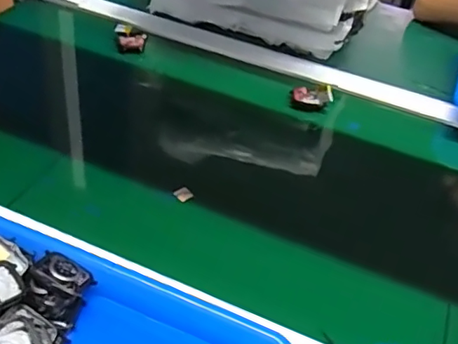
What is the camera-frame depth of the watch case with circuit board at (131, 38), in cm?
74.5
